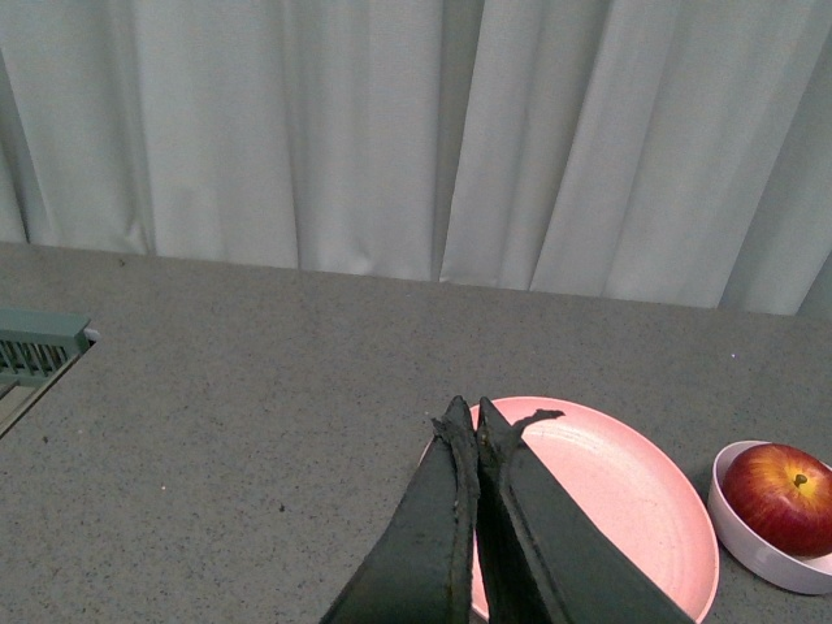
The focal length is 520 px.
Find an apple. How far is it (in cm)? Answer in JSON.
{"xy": [775, 486], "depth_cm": 37.2}
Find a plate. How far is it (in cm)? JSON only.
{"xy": [628, 486], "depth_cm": 43.8}
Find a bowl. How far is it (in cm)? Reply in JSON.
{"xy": [801, 575], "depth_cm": 35.7}
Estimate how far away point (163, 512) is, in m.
0.398
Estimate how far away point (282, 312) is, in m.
0.637
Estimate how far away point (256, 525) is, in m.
0.395
